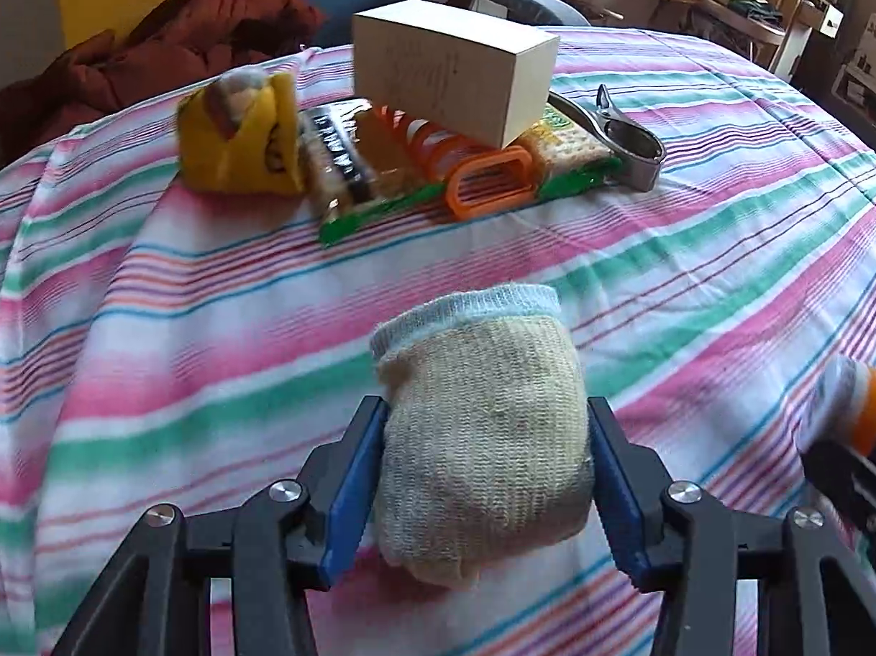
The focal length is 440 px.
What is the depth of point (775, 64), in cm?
146.6
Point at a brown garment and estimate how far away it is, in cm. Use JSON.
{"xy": [155, 39], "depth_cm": 35.4}
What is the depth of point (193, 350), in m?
0.137
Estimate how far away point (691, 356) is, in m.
0.163
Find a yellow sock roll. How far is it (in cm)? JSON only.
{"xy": [242, 133], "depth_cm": 17.0}
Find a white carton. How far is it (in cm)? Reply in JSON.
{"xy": [453, 75], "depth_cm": 18.4}
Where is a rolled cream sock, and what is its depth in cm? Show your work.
Position in the image: (479, 362)
Endpoints: (384, 444), (588, 425)
Size in the image = √((588 − 384)² + (444 − 425)²) = 205 px
True size ≈ 4.9 cm
Distance = focal length × true size ÷ size in the image = 440 × 4.9 ÷ 205 = 10.5 cm
